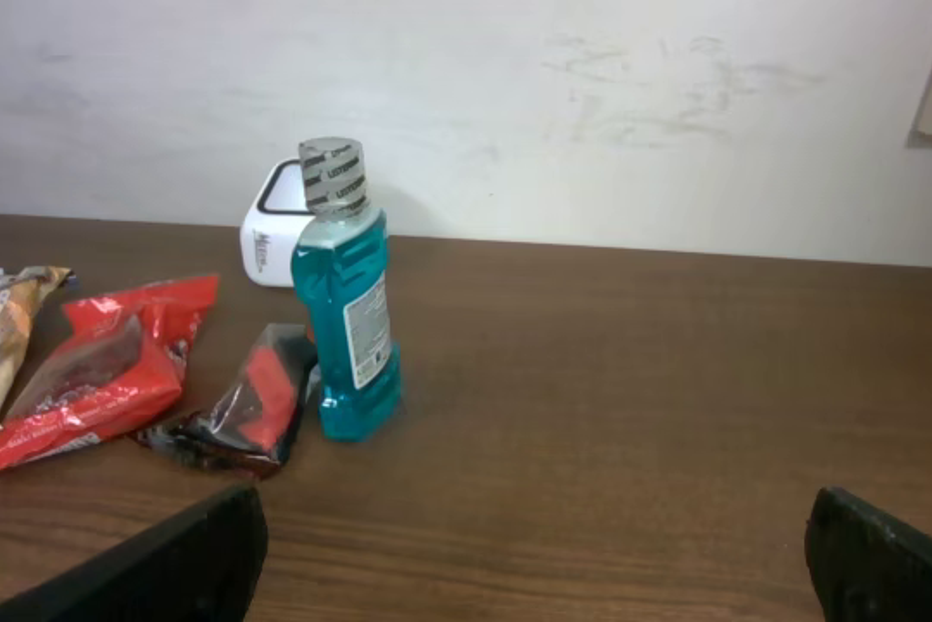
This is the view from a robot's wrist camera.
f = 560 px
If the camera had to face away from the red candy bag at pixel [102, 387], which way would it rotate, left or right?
right
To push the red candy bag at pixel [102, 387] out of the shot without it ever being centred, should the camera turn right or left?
right
